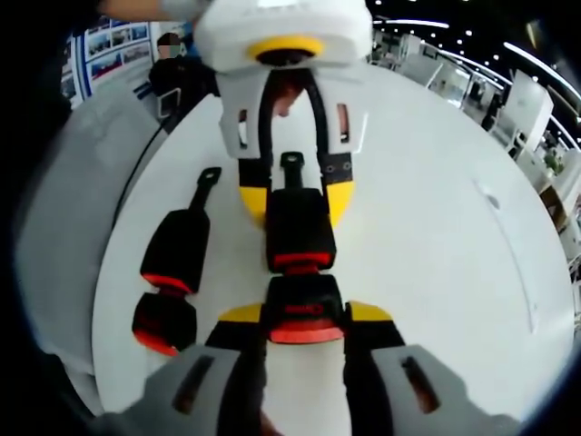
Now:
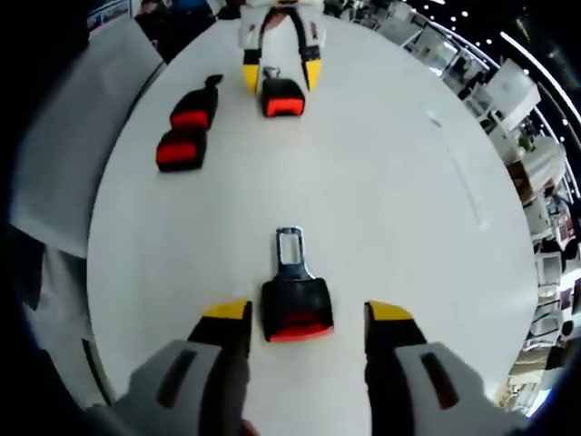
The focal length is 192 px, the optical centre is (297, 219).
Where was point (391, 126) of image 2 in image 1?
[455, 239]
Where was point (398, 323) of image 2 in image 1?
on the gripper
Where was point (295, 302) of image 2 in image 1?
moved
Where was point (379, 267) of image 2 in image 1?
out of view
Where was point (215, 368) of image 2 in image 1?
on the gripper
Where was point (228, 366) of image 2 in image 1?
on the gripper
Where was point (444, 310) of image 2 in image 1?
out of view
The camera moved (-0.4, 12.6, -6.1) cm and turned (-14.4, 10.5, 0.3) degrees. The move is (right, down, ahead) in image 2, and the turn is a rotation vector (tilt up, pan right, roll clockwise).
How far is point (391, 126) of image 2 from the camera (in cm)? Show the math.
In image 1: (455, 239)
Lens distortion: too large to triangulate
Estimated depth ≈ 25.7 cm
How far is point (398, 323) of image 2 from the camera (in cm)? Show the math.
In image 1: it moves with the camera, so can't triangulate
Estimated depth ≈ 7.3 cm
